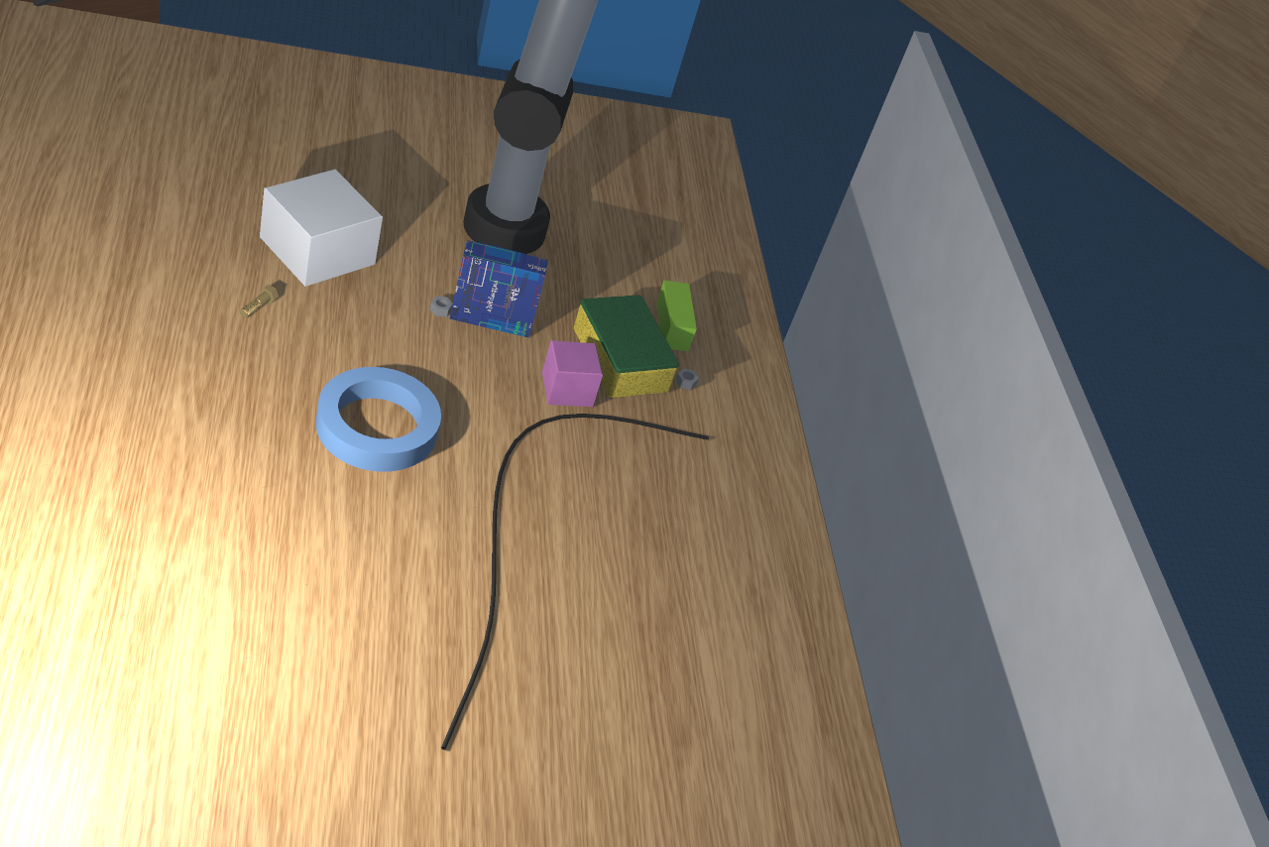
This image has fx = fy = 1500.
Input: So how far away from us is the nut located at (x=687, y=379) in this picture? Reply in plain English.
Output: Approximately 153 cm.
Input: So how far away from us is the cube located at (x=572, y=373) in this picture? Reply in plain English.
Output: Approximately 143 cm.
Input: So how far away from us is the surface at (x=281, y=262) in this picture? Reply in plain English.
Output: Approximately 151 cm.
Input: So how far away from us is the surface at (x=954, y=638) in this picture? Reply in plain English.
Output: Approximately 157 cm.
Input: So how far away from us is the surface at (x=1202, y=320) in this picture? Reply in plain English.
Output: Approximately 312 cm.
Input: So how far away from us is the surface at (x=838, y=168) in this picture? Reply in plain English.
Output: Approximately 319 cm.
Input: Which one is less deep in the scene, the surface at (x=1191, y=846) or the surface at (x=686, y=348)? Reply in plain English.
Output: The surface at (x=1191, y=846) is the nearer one.
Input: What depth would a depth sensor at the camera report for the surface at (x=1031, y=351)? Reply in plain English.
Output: About 148 cm.
